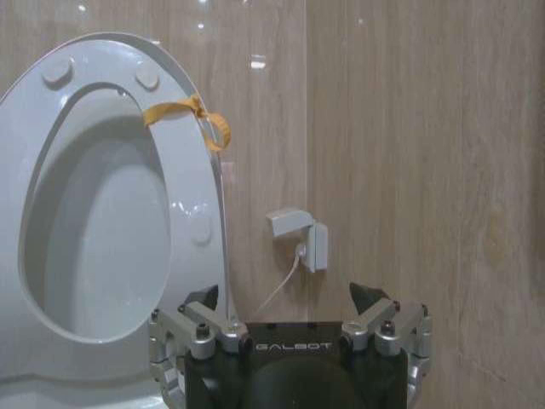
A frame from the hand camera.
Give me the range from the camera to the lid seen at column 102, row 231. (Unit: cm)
48.4 cm
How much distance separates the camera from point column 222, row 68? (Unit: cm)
80.8 cm
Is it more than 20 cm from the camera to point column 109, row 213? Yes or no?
yes
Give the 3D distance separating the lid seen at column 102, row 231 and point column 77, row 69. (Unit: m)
0.202 m
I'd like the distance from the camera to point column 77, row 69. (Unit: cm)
43.3 cm
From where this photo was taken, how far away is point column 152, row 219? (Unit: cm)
50.5 cm
